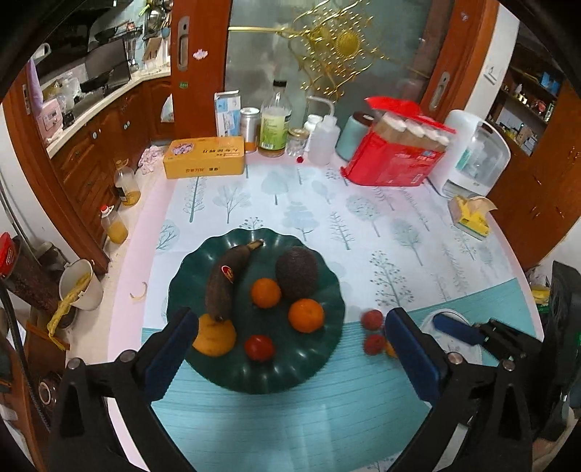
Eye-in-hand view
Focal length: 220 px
[request] Which has the lower depth value, the small tomato or the red package? Answer in a sentence.
[reply] Between the small tomato and the red package, the one more in the foreground is the small tomato.
[request] Can I get the width of the dark avocado? Answer in a sentence.
[reply] The dark avocado is roughly 6cm across.
[request] How far is the dark green scalloped plate at pixel (312, 367) to the blackened banana at pixel (227, 280)? Answer in a sentence.
[reply] Going straight from the dark green scalloped plate to the blackened banana covers 15cm.
[request] how far away is the yellow-orange fruit from the camera in this shot
Answer in a sentence.
[reply] Looking through the camera, the yellow-orange fruit is about 22cm away.
[request] Could you estimate how far the yellow sponge pack is from the camera? Answer in a sentence.
[reply] Looking through the camera, the yellow sponge pack is about 47cm away.
